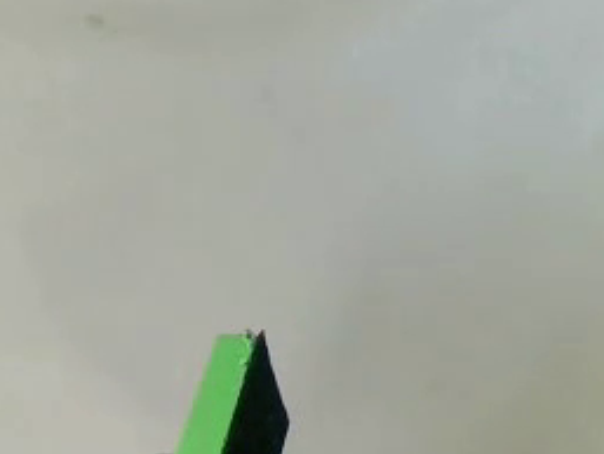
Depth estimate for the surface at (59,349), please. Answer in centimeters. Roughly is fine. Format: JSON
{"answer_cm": 42}
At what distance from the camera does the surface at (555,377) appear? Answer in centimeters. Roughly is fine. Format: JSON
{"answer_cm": 37}
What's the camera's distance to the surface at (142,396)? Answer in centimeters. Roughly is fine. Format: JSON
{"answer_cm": 41}
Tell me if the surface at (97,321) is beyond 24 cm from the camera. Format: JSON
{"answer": true}
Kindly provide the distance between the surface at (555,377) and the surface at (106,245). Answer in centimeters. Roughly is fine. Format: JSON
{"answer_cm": 22}
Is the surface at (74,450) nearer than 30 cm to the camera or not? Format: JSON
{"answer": false}
